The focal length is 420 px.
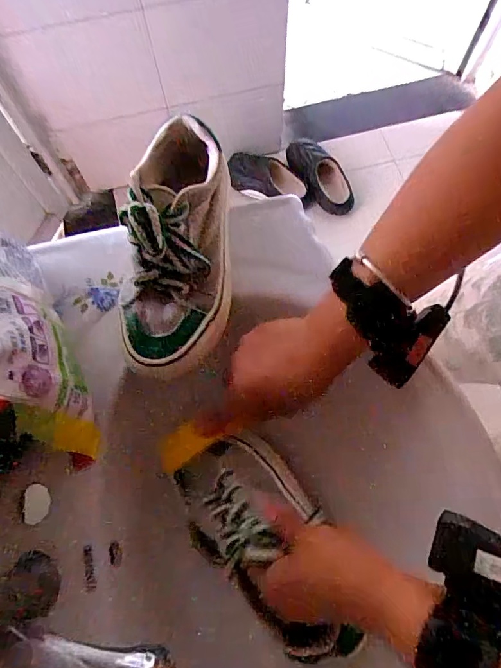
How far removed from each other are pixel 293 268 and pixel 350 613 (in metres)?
0.285

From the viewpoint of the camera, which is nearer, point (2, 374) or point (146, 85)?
point (2, 374)

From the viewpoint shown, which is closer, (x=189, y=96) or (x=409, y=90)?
(x=189, y=96)

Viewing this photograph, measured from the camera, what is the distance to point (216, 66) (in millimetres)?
1109

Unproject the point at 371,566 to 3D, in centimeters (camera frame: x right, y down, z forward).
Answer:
(8.4, 16.2, 29.2)

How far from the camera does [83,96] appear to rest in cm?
104.3

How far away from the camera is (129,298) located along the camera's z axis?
0.358 meters

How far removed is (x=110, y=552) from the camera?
1.130ft

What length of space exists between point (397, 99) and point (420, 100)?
0.079 metres

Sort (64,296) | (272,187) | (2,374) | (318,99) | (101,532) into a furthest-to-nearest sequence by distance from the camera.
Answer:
(318,99) → (272,187) → (64,296) → (101,532) → (2,374)

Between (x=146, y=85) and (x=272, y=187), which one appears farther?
(x=272, y=187)

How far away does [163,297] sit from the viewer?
35.5 centimetres

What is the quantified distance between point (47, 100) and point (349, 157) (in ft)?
2.819

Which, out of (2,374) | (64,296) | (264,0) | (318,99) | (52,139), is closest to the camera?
(2,374)

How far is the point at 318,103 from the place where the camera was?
1426 millimetres

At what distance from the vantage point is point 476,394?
0.642 metres

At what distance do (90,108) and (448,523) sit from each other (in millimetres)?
1208

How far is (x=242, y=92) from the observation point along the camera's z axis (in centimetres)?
123.4

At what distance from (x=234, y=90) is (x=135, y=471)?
1.186 meters

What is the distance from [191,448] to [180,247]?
0.602ft

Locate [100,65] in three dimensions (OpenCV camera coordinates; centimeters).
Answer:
(-35.5, -63.4, 99.2)

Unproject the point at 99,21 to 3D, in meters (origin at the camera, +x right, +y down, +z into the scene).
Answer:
(-0.323, -0.667, 0.894)

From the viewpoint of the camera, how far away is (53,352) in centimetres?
30.7
